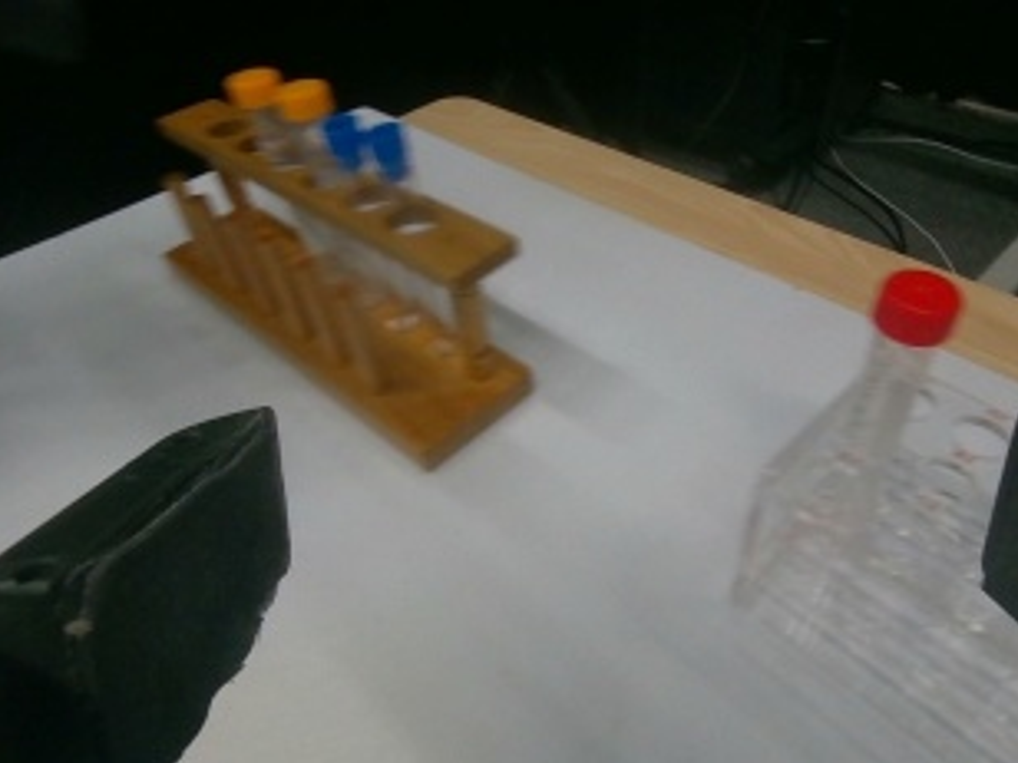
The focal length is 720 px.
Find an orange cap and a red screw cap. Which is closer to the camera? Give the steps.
Orange cap: at (252, 84), depth ≈ 31.2 cm
Red screw cap: at (920, 298), depth ≈ 18.2 cm
Depths: 18.2 < 31.2
Answer: red screw cap
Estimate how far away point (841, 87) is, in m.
1.566
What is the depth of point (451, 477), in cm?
31.1
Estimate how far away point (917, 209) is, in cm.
158.5
